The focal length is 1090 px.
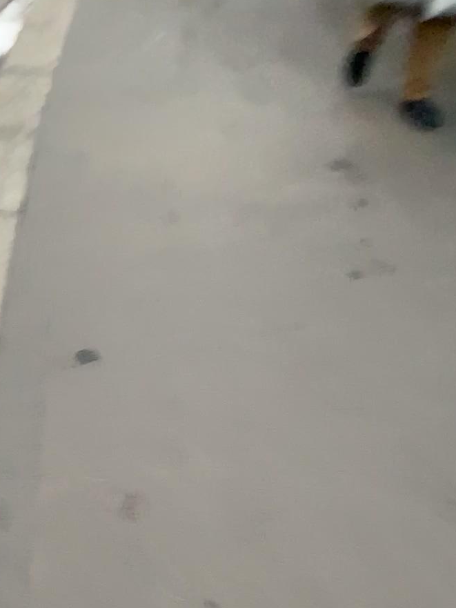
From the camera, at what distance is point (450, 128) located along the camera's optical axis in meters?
4.27

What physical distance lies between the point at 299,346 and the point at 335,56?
275cm

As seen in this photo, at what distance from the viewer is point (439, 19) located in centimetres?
416

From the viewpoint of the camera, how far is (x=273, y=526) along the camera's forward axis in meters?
2.05

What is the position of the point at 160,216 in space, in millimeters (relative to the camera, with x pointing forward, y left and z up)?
(3389, 209, 266)

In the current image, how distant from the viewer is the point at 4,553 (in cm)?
194

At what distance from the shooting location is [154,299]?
9.49 ft

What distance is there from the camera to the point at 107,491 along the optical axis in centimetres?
213

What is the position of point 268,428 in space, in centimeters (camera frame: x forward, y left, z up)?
(237, -9, -27)

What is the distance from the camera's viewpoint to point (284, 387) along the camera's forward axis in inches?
99.5

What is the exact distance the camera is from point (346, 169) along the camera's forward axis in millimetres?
3829

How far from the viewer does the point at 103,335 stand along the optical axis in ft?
8.87

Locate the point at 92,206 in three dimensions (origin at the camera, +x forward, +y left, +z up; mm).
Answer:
(3444, 423, 305)
